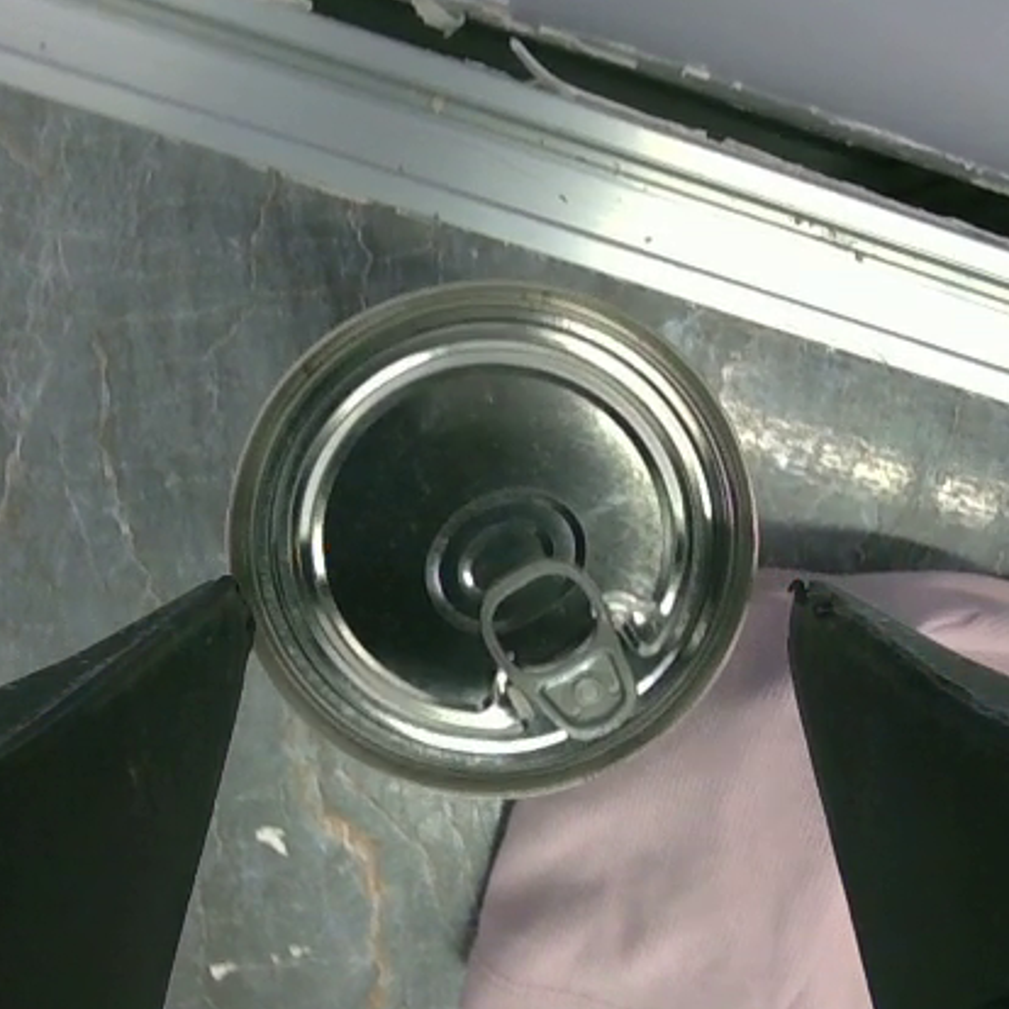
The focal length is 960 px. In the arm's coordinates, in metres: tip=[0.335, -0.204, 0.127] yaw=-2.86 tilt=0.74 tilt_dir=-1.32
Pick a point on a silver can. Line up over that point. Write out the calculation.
Silver can: pixel (491, 517)
Going straight down, the gripper lands at: (514, 615)
Error right in the image: about -0.003 m
Error up in the image: about 0.015 m
Image right, in the arm's axes = (cos(yaw), sin(yaw)) = (cos(-2.86), sin(-2.86)) = (-0.961, -0.278)
Image up, in the arm's axes = (-sin(yaw), cos(yaw)) = (0.278, -0.961)
Move = error right * image right + error up * image up = -0.003 * (-0.961, -0.278) + 0.015 * (0.278, -0.961) = (0.007, -0.014) m
Goal = tip + move = (0.335, -0.204) + (0.007, -0.014) = (0.342, -0.218) m
Distance to move = sqrt(0.007^2 + (-0.014)^2) = 0.016 m
Lined up to begin with (within 0.02 m)? 0.016 < 0.02, so yes
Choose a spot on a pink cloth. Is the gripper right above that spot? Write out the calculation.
Pink cloth: pixel (664, 924)
Going straight down, the gripper lands at: (514, 615)
Error right in the image: about 0.039 m
Error up in the image: about -0.105 m
Image right, in the arm's axes = (cos(yaw), sin(yaw)) = (cos(-2.86), sin(-2.86)) = (-0.961, -0.278)
Image up, in the arm's axes = (-sin(yaw), cos(yaw)) = (0.278, -0.961)
Move = error right * image right + error up * image up = 0.039 * (-0.961, -0.278) + (-0.105) * (0.278, -0.961) = (-0.067, 0.090) m
Goal = tip + move = (0.335, -0.204) + (-0.067, 0.090) = (0.268, -0.114) m
Distance to move = sqrt((-0.067)^2 + 0.090^2) = 0.112 m
Lined up (within 0.02 m)? 0.112 >= 0.02, so no
